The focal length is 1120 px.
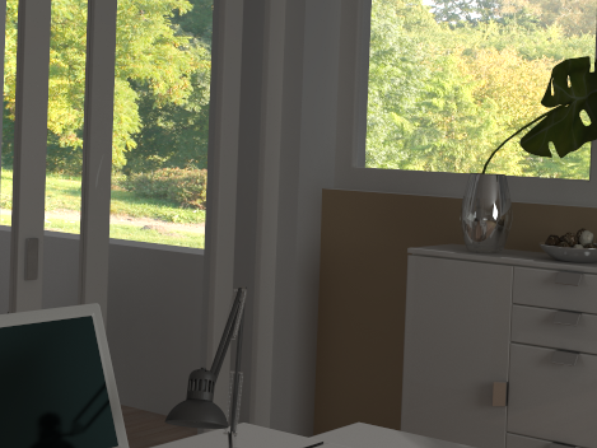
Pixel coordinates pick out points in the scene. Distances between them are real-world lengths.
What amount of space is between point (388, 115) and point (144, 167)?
1.30 metres

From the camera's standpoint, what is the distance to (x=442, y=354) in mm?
4680

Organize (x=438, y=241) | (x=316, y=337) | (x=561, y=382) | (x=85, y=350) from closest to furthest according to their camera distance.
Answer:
(x=85, y=350) → (x=561, y=382) → (x=438, y=241) → (x=316, y=337)

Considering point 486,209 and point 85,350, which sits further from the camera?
point 486,209

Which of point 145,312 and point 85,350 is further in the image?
point 145,312

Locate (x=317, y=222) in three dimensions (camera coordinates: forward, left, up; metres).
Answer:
(5.51, -0.10, 0.01)

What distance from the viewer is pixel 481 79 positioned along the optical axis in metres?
5.06

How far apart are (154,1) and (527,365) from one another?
2.14 meters

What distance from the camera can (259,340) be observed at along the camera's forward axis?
17.8ft

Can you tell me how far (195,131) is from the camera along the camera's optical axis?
494cm

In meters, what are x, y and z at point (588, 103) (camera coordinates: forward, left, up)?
(4.35, -1.15, 0.48)

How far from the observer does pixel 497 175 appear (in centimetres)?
461

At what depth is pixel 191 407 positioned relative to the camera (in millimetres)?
2458

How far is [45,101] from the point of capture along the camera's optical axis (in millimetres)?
4273

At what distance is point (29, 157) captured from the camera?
167 inches

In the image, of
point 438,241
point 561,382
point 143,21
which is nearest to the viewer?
point 561,382

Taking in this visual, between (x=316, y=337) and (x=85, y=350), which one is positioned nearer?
(x=85, y=350)

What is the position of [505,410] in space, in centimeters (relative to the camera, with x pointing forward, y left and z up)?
(450, -84, -75)

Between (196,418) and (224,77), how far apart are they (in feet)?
9.18

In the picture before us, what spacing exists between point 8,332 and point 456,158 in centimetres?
303

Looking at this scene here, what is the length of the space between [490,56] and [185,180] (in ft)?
4.86

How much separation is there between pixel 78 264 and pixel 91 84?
71 centimetres

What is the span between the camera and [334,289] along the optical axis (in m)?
5.50
